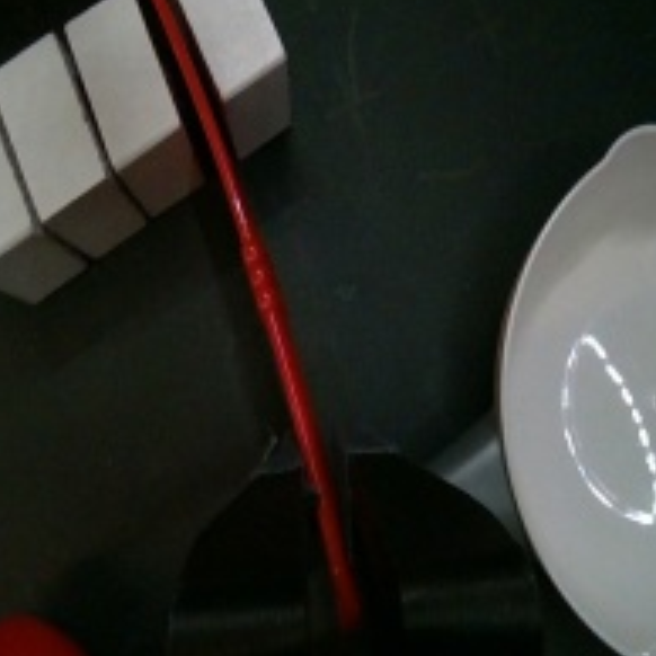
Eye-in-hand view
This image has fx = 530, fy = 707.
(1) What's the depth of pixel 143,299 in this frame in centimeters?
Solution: 17.8
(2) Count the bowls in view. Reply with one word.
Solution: One
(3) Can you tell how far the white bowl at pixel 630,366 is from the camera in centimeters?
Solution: 17.7
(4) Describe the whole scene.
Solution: A dark surface is seen from above, with a thin red rod running from the top edge down to a black gripper at the bottom. White blocky pieces separated by narrow gaps sit at the upper left, and a shiny pale bowl is cut off by the right edge. Part of something red shows in the bottom left corner.
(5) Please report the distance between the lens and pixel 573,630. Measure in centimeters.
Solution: 16.6
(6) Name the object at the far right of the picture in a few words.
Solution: A shiny white bowl
